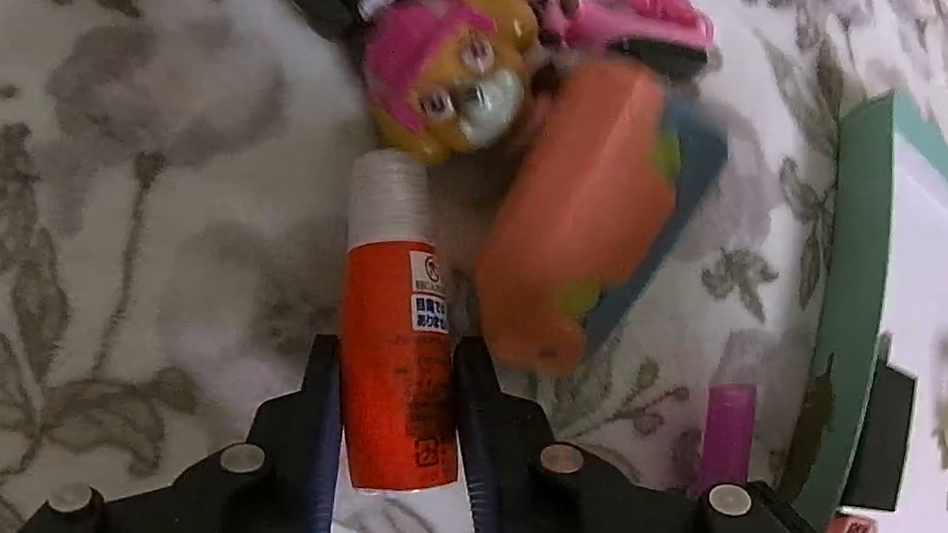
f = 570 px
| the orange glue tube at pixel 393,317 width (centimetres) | 2.2 |
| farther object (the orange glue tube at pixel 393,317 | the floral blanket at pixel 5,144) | floral blanket |
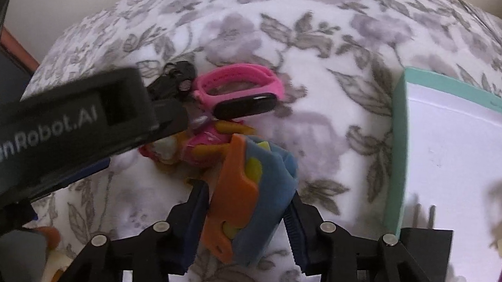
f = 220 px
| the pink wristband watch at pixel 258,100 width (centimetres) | 6.1 |
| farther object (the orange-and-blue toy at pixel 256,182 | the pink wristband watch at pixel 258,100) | pink wristband watch |
